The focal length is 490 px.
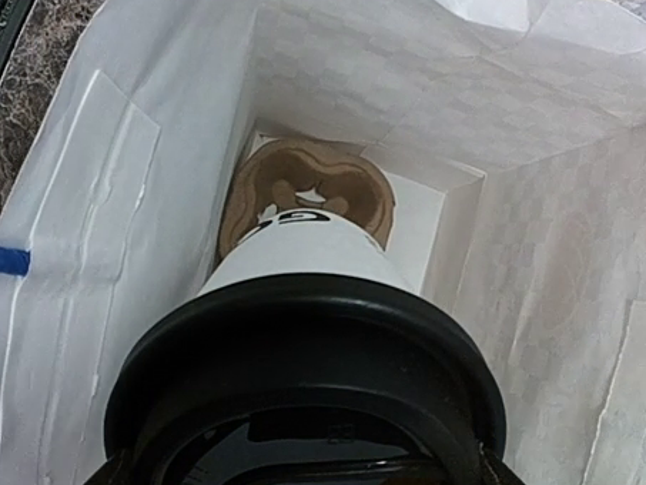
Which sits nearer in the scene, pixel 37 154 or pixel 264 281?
pixel 264 281

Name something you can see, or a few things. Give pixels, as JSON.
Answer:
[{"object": "white paper cup", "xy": [307, 266]}, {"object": "brown pulp carrier", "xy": [307, 190]}]

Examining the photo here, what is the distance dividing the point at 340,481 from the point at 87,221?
0.838 feet

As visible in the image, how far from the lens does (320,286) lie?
0.08 m

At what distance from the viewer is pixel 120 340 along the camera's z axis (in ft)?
0.99

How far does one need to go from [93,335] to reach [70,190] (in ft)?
0.32

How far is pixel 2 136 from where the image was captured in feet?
0.79

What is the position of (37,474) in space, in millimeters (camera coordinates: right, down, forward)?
(-194, 162, 271)

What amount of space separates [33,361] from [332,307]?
0.27m

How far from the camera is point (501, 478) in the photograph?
0.251ft

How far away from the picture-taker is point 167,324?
8.2cm

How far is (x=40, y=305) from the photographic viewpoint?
0.878ft

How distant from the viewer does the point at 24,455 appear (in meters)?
0.27

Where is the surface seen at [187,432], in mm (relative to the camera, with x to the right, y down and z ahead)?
(-22, 31, 73)

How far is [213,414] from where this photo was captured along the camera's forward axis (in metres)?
0.07

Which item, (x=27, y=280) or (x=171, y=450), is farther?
(x=27, y=280)

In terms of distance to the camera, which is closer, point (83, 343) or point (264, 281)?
point (264, 281)

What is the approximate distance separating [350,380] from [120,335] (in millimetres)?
272
